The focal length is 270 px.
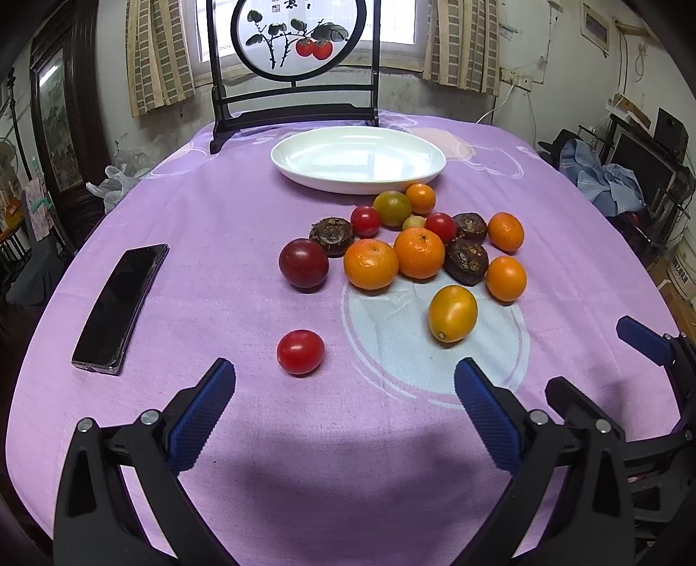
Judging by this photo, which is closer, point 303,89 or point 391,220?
point 391,220

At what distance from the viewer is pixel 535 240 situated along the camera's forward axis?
0.27m

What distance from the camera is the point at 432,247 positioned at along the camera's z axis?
20.6 centimetres

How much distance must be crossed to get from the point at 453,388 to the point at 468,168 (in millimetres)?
381

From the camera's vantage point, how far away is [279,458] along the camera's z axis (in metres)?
0.13

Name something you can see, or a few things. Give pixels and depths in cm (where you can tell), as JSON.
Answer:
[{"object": "purple tablecloth", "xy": [244, 209], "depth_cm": 29.7}, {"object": "empty white oval plate", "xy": [404, 144], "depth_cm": 40.9}, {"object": "framed round persimmon painting", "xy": [298, 39]}, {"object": "lone red tomato", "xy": [300, 352], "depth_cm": 15.6}, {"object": "dark red plum", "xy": [304, 263], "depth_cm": 19.8}, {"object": "yellow-orange fruit", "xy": [452, 313], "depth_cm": 16.5}]

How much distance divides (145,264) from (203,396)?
23.1 centimetres

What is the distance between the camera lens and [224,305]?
0.672 feet

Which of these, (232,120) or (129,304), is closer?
(129,304)

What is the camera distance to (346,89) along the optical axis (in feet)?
1.46

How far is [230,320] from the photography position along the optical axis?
0.641 feet

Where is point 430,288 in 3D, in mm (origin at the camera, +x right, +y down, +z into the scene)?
(73, 2, 218)

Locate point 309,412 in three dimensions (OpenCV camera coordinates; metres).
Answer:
(-0.021, 0.077, 0.150)

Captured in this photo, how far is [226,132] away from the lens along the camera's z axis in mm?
495

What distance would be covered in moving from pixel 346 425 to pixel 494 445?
0.10 m

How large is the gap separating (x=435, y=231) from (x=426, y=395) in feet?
0.46

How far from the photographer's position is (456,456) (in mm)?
127
